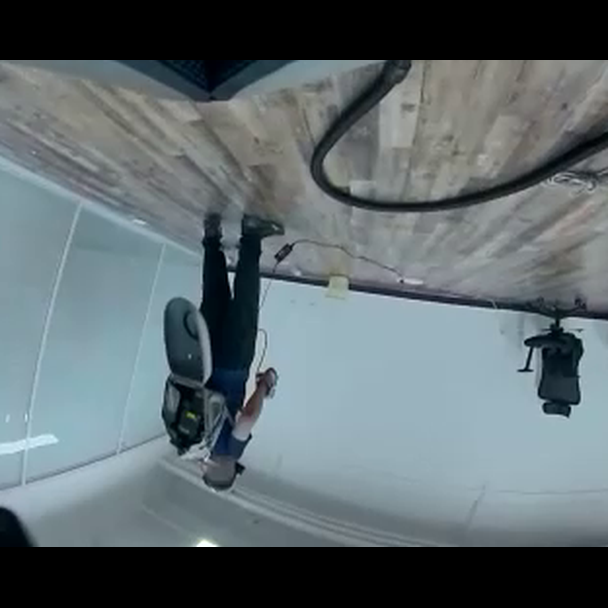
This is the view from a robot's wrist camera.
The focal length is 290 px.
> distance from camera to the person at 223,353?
about 1.70 meters
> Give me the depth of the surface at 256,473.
about 3.72 meters
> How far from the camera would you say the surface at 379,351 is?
about 3.57 meters
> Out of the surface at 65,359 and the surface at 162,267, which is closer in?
the surface at 65,359
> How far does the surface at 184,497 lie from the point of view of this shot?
about 3.60 meters
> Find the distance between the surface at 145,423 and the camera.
about 3.04 meters
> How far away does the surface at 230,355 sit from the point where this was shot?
about 1.71 meters
